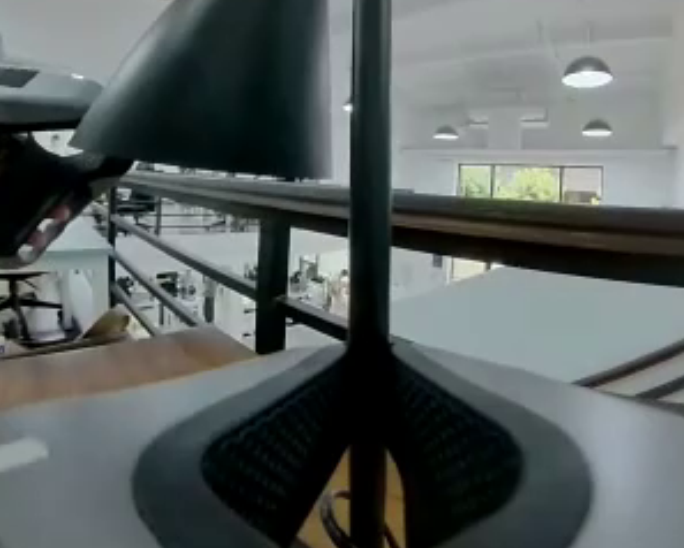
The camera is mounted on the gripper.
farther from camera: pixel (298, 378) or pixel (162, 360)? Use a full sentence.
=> From the camera's viewpoint, the farther of pixel (298, 378) and pixel (162, 360) is pixel (162, 360).
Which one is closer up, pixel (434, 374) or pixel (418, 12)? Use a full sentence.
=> Checking pixel (434, 374) against pixel (418, 12), the one with less depth is pixel (434, 374).
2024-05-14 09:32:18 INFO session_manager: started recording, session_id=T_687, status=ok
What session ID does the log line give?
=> The session ID is T_687.
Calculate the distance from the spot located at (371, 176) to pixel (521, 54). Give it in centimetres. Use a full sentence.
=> The spot located at (371, 176) and pixel (521, 54) sit about 574.7 centimeters from each other.
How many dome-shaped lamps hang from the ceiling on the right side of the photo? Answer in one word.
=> Three
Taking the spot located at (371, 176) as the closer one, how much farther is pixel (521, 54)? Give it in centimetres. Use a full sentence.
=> Along the optical axis, pixel (521, 54) is offset behind the spot located at (371, 176) by 398.1 centimeters.
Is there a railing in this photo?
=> Yes, there is.
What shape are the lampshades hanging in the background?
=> Dome-shaped
